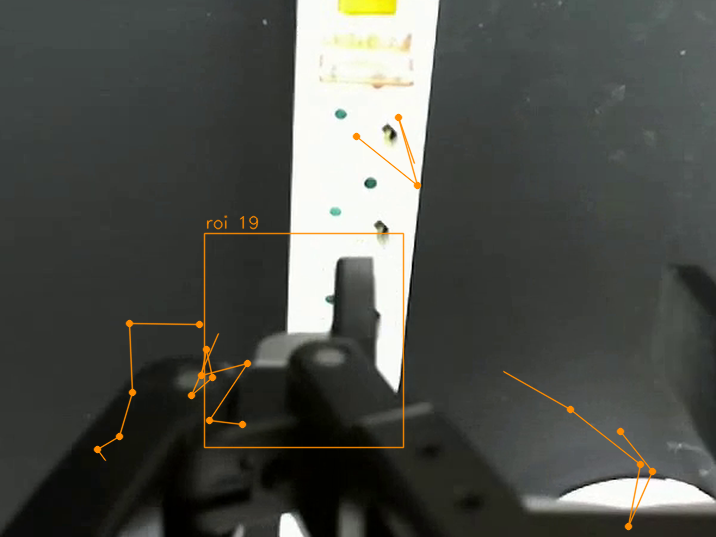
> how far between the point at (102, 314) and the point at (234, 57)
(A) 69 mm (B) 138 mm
B
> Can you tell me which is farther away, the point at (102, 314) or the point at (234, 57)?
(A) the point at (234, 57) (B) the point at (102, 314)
B
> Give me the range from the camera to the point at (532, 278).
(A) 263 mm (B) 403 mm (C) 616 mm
B
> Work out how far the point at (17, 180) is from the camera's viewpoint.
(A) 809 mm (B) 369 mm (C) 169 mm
B
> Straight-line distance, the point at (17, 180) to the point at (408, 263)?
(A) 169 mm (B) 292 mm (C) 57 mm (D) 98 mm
A
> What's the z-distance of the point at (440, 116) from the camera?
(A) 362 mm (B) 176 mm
A
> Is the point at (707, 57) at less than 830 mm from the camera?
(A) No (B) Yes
B
